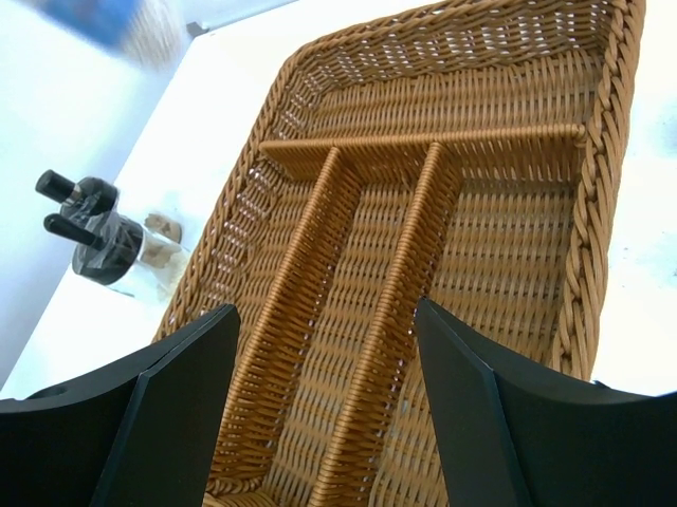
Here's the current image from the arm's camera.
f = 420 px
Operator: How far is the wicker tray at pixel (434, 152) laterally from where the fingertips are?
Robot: I need to move sideways to line up with the wicker tray at pixel (434, 152), and the move is 2.6 inches right.
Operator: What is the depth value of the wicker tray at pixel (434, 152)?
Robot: Measured from the camera, the wicker tray at pixel (434, 152) is 10.5 inches away.
